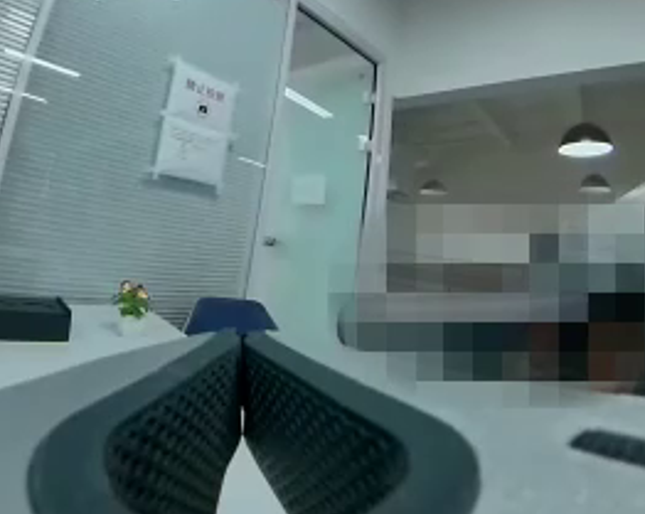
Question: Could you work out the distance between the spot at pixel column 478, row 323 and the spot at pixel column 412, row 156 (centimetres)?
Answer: About 325.0 cm apart.

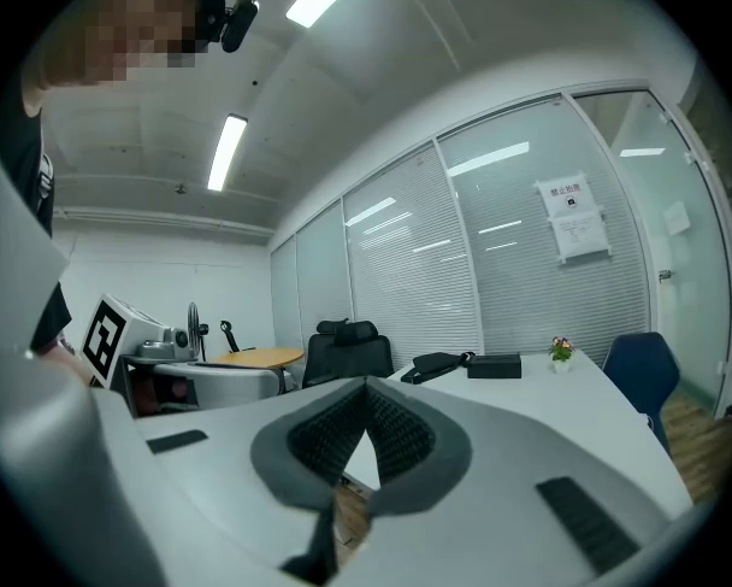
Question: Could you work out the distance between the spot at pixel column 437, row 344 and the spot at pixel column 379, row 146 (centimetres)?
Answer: About 179.7 cm apart.

